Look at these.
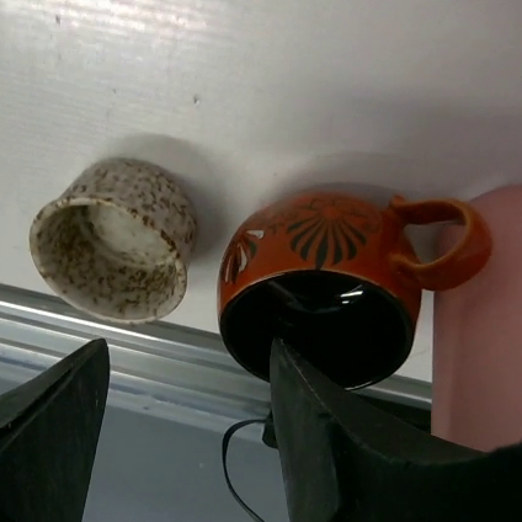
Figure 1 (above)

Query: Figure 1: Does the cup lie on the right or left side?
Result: Left
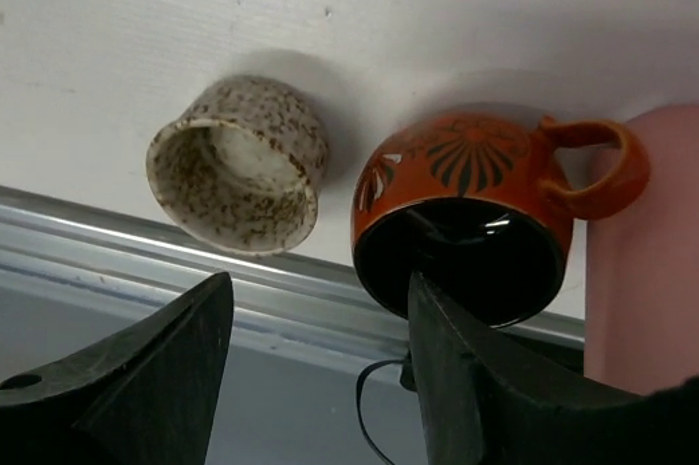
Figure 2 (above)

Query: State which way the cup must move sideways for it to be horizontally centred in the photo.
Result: Right
